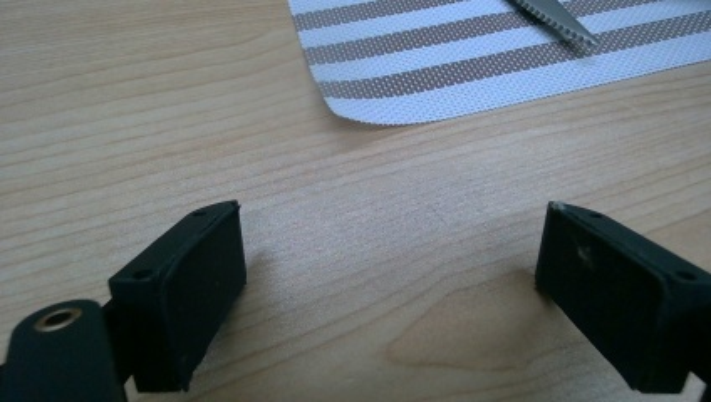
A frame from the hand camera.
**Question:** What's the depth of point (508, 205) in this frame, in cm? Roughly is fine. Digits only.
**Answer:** 11

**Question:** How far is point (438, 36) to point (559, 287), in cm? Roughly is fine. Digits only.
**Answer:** 11

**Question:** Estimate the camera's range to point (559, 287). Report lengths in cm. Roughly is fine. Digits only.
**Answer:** 8

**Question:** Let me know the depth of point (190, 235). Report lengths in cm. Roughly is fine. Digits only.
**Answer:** 7

